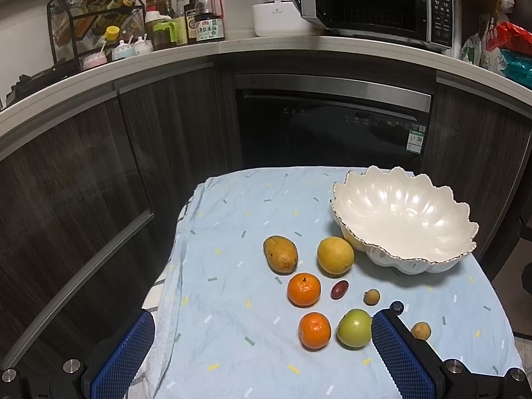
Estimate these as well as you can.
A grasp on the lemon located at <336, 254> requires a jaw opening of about 5.6 cm.
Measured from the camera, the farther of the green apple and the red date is the red date.
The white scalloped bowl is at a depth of 46.0 cm.
